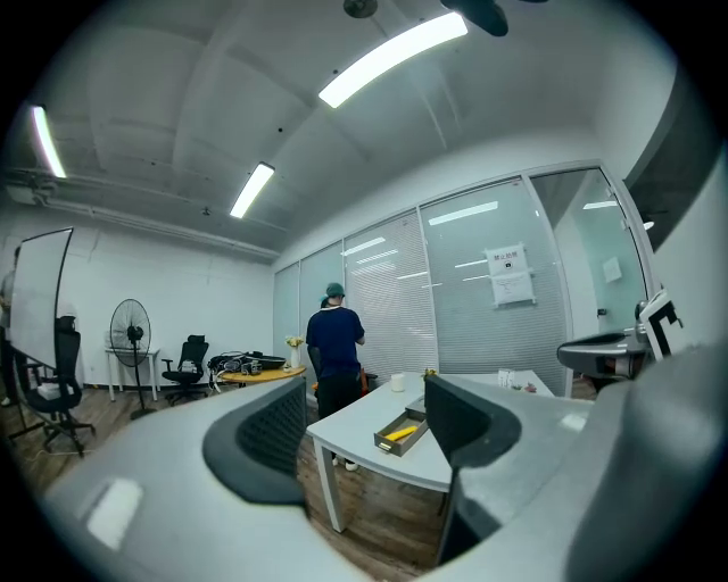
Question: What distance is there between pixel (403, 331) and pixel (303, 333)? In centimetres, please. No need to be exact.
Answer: about 167 centimetres

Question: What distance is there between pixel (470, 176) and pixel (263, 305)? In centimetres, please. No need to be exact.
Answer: about 388 centimetres

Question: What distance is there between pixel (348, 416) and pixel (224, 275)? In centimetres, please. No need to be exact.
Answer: about 346 centimetres

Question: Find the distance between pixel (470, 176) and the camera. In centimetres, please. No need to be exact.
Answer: about 131 centimetres

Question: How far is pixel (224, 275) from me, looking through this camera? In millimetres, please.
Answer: about 2728 millimetres

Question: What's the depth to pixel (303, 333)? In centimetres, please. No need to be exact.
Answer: about 256 centimetres

